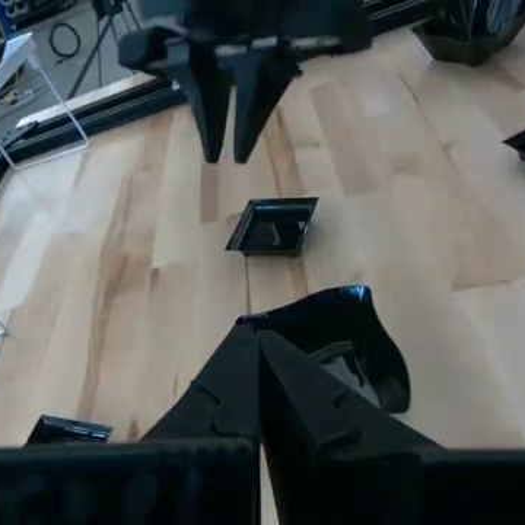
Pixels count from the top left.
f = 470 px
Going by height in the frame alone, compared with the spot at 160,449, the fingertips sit higher.
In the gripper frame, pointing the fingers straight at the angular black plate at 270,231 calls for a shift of 3 cm right and 5 cm down.
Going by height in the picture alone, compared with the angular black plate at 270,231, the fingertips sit lower.
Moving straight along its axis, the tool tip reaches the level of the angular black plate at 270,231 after 28 cm.
